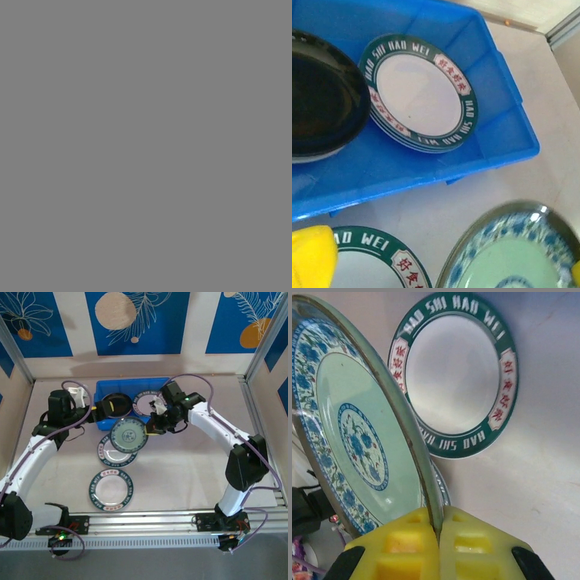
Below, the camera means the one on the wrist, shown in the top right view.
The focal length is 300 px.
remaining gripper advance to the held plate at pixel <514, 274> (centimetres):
8
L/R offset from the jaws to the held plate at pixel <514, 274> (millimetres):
right 31
